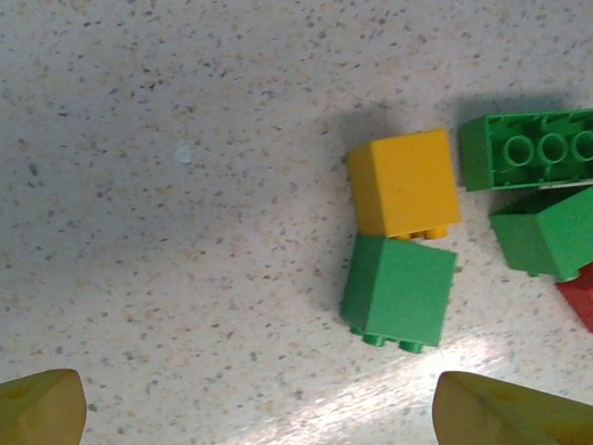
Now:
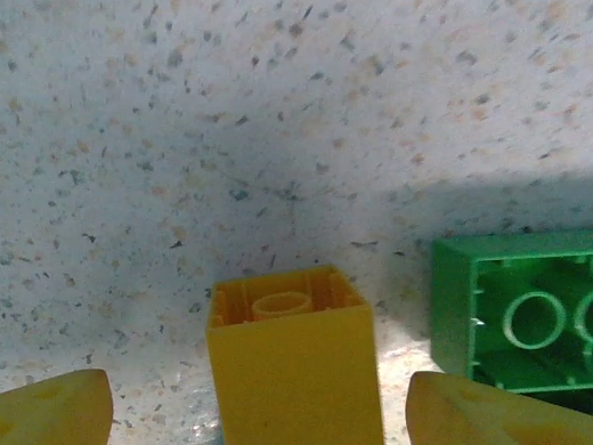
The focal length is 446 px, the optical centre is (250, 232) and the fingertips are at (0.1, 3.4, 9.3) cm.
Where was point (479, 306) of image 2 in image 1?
[491, 142]
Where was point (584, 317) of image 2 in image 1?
[542, 149]
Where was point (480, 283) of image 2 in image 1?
[491, 129]
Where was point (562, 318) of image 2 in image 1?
[532, 150]
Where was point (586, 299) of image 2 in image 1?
[542, 139]
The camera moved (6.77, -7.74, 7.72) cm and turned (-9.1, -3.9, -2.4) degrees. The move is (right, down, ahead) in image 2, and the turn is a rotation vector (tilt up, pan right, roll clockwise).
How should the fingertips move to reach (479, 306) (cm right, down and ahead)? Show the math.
Match in image 1: (491, 142)
Lens distortion: small
Corrected for the turn = (491, 142) rotated by (9.1, 3.9, 2.4) degrees = (550, 72)
Shift in y = 72 − 306 = -234 px
Pixels from centre = 72 − 232 = -160 px
Depth = (focal length × move down − pixels from centre × move ahead) / shift = (446 × (-7.74) − (-160) × 7.72) / (-234) = (-3452.04 − (-1235.2)) / (-234) = -2216.84 / (-234) = 9.5 cm
Right of the camera = (x − centre x) × depth / focal length = (479 − 250) × 9.5 / 446 = 4.9 cm
Down from the camera = (y − centre y) × depth / focal length = (306 − 232) × 9.5 / 446 = 1.6 cm
From the fingertips = (right, down, depth) − fingertips = (4.9, 1.6, 9.5) − (0.1, 3.4, 9.3) = (4.8, -1.8, 0.2) cm
If I closed now, would that point be between the fingertips? maybe
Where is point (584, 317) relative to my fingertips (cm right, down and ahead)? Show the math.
Match in image 1: (542, 149)
Lens distortion: small
Corrected for the turn = (542, 149) rotated by (9.1, 3.9, 2.4) degrees = (607, 81)
Shift in y = 81 − 317 = -236 px
Pixels from centre = 81 − 232 = -151 px
Depth = (focal length × move down − pixels from centre × move ahead) / shift = (446 × (-7.74) − (-151) × 7.72) / (-236) = (-3452.04 − (-1165.72)) / (-236) = -2286.32 / (-236) = 9.7 cm
Right of the camera = (x − centre x) × depth / focal length = (584 − 250) × 9.7 / 446 = 7.3 cm
Down from the camera = (y − centre y) × depth / focal length = (317 − 232) × 9.7 / 446 = 1.8 cm
From the fingertips = (right, down, depth) − fingertips = (7.3, 1.8, 9.7) − (0.1, 3.4, 9.3) = (7.2, -1.6, 0.4) cm
If I closed now, would that point be between the fingertips? no
